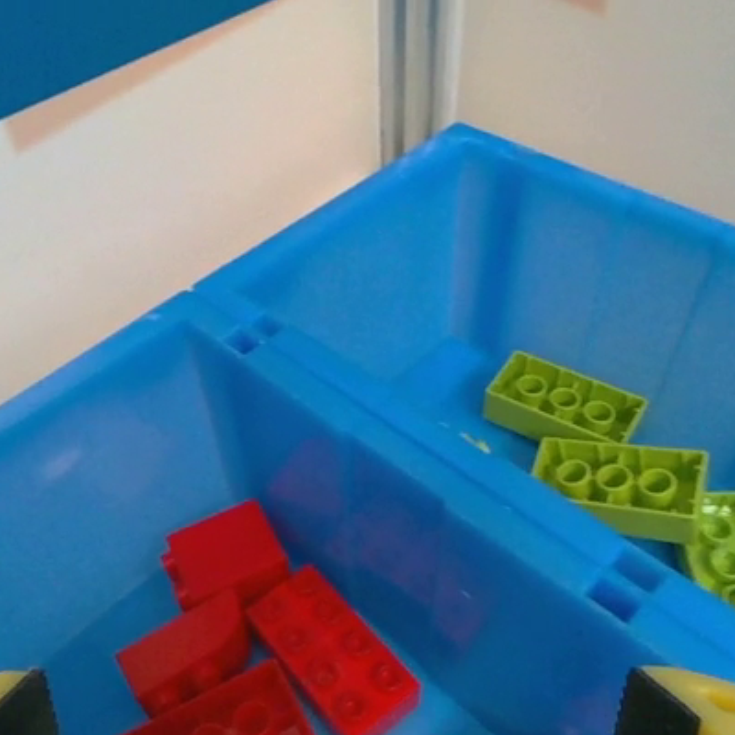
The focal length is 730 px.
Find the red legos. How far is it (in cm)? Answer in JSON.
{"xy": [335, 658], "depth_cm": 25.6}
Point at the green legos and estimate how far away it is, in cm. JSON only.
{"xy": [612, 467], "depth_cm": 28.7}
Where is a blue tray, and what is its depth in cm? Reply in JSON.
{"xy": [337, 495], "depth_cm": 23.6}
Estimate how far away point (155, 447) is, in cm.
26.3
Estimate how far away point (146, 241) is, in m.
0.41
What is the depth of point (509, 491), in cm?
18.9
